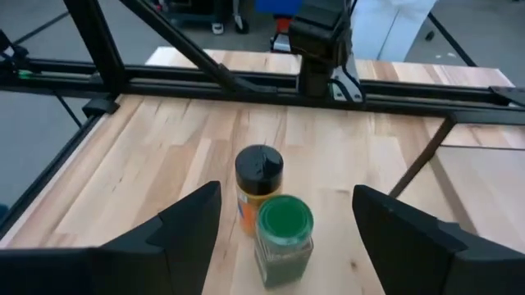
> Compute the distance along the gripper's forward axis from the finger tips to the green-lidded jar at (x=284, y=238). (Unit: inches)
About 2.6 inches
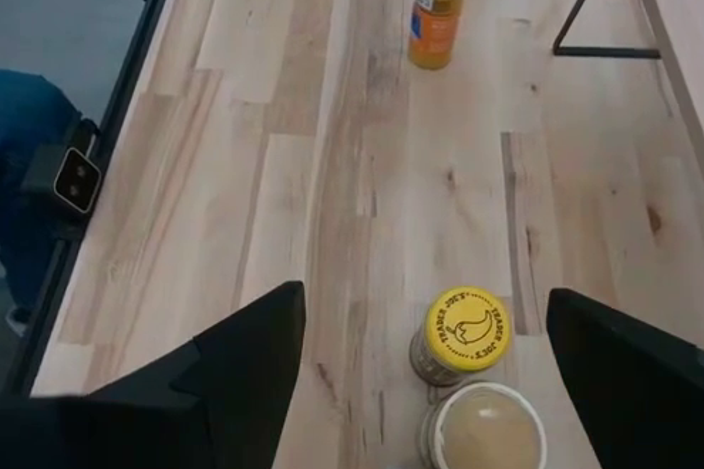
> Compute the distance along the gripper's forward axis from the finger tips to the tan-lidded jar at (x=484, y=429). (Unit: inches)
About 3.6 inches
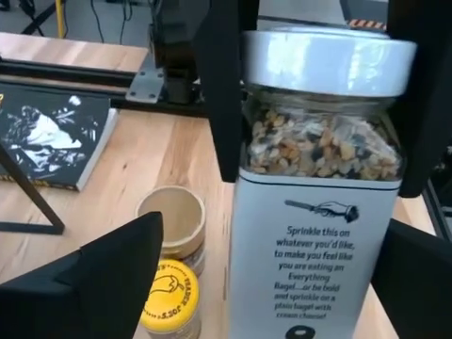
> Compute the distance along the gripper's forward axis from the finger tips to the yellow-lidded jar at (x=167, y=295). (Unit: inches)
About 2.8 inches
